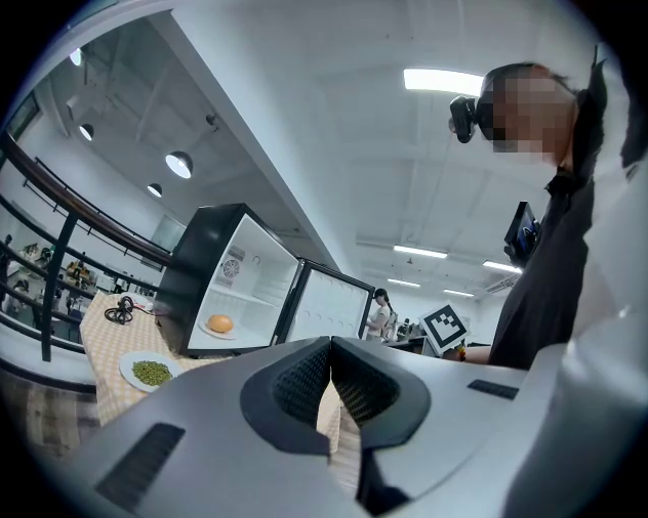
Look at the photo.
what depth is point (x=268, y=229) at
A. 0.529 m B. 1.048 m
A
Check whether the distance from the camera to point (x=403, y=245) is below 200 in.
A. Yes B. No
A
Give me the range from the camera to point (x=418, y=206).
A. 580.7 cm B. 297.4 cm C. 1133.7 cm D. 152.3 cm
B
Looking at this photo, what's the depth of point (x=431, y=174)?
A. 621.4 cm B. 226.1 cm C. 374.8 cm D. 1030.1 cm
B
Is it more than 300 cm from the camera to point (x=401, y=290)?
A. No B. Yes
B
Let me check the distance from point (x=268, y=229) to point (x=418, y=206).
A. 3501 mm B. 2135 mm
A
